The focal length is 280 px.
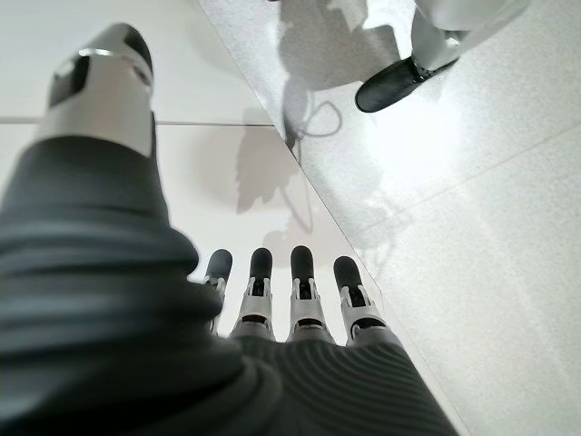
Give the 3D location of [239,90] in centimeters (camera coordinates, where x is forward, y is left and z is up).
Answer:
(45.8, 5.0, 17.8)

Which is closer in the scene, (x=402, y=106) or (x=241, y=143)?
(x=241, y=143)

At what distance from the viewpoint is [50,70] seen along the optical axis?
165mm

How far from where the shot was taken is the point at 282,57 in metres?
0.574

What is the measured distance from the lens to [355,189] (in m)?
0.609

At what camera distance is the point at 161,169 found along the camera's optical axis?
198 mm

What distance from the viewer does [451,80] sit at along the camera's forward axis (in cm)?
52.4

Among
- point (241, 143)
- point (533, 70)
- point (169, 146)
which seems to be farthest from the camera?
point (533, 70)

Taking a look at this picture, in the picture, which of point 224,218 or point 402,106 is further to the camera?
point 402,106

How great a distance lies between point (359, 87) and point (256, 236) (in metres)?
0.432

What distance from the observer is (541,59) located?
488 mm

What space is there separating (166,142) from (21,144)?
0.327 feet

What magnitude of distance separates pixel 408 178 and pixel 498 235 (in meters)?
0.202

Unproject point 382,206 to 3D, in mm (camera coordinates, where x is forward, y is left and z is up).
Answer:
(606, -237, -10)

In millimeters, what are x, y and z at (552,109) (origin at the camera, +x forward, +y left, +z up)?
(502, -484, 158)

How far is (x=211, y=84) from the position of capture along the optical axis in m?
0.369

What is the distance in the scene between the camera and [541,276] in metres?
0.573

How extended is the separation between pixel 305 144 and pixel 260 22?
25.0 cm

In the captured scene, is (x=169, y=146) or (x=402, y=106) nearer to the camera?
(x=169, y=146)

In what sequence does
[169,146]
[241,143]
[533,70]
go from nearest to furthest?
[169,146] → [241,143] → [533,70]

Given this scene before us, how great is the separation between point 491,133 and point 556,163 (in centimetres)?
12.3

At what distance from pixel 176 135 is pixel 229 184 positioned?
6.3 centimetres

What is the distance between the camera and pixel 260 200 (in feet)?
1.021
